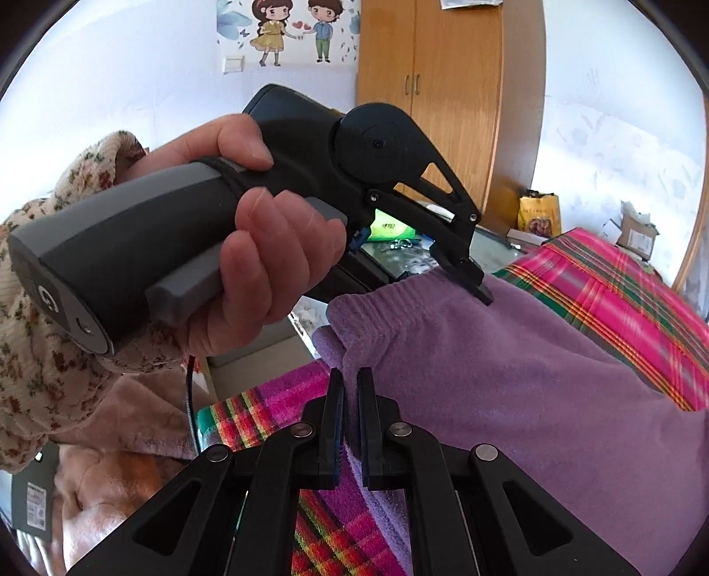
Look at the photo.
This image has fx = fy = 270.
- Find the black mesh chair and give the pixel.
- I don't see any black mesh chair in this image.
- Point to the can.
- I can't find the can in this picture.
